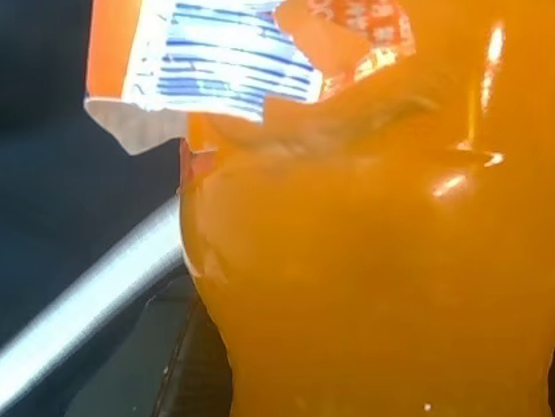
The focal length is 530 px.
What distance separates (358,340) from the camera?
0.07m

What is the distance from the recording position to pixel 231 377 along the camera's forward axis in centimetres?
7.7

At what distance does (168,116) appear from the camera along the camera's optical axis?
0.07 meters

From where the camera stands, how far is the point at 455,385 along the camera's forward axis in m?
0.07

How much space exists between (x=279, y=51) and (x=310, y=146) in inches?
0.47

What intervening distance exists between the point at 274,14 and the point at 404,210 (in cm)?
2.9

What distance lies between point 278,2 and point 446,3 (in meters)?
0.02

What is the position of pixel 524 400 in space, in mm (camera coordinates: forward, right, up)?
(66, 33, -25)

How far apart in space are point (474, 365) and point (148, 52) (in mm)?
56

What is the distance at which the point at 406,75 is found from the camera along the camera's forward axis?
0.06 metres

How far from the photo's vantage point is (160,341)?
67 millimetres

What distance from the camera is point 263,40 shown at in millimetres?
65

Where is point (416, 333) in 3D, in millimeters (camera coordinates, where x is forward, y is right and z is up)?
(64, 17, -16)

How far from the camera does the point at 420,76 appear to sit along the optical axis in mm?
62

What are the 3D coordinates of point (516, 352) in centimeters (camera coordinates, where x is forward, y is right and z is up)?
(6.4, 3.1, -1.8)

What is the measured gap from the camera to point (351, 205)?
0.205ft

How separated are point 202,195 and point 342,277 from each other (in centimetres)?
2.1
